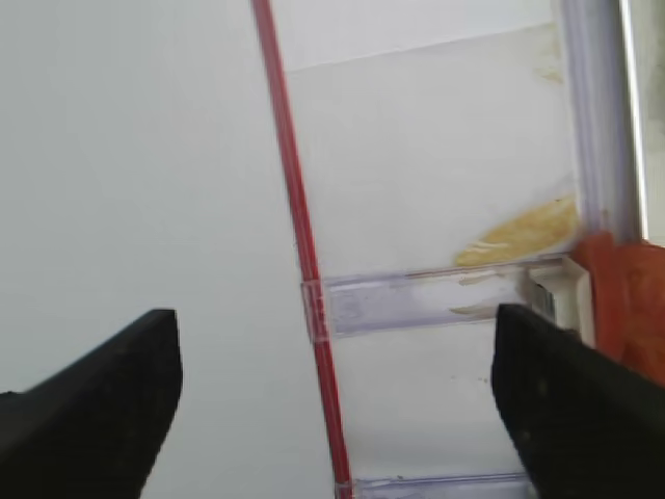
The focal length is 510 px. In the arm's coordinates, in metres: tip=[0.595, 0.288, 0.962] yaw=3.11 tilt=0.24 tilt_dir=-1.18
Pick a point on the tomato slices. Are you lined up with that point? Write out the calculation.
Tomato slices: pixel (623, 301)
Spot straight below the gripper: (363, 225)
Offset right in the image: about 0.126 m
Offset up in the image: about -0.028 m
Image right, in the arm's axes = (cos(yaw), sin(yaw)) = (cos(3.11), sin(3.11)) = (-1.000, 0.032)
Image up, in the arm's axes = (-sin(yaw), cos(yaw)) = (-0.032, -1.000)
Move = offset right * image right + offset up * image up = 0.126 * (-1.000, 0.032) + (-0.028) * (-0.032, -1.000) = (-0.125, 0.032) m
Goal = tip + move = (0.595, 0.288) + (-0.125, 0.032) = (0.470, 0.320) m
Length of the move = sqrt((-0.125)^2 + 0.032^2) = 0.129 m
Lined up (within 0.02 m)? 0.129 >= 0.02, so no
